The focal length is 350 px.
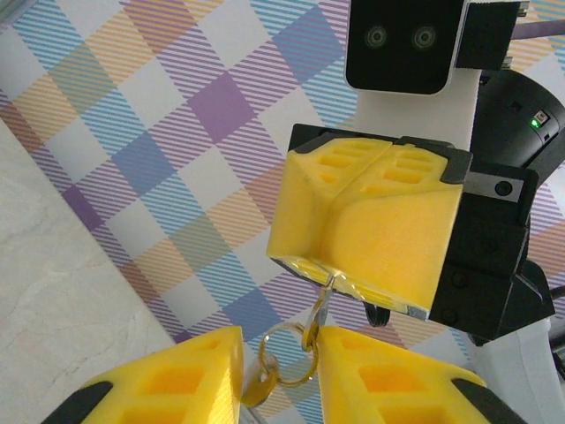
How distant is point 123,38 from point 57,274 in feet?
1.290

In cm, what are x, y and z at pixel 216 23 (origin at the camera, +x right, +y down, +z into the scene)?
(-9.9, -30.9, 56.1)

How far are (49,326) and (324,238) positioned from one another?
0.480 m

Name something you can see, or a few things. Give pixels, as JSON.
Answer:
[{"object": "thin silvery key", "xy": [326, 299]}, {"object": "padlock", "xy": [252, 388]}, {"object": "key ring", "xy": [275, 335]}]

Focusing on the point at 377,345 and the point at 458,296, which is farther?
the point at 458,296

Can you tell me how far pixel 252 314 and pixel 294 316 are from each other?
8.3cm

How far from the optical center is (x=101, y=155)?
0.625 meters

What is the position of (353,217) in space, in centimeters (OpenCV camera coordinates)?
(1.6, 0.1, 7.5)

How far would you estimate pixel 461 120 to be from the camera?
145 mm

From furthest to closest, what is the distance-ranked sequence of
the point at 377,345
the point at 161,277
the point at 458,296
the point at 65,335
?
the point at 161,277 → the point at 65,335 → the point at 458,296 → the point at 377,345

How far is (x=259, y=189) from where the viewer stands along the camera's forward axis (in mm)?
622

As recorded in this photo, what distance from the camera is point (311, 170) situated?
0.093 m

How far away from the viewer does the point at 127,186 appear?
2.085 feet

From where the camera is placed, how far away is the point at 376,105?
157 mm

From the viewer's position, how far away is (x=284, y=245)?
92 millimetres

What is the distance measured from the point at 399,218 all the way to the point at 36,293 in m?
0.501

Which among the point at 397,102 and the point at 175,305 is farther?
the point at 175,305

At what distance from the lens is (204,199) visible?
2.076 ft
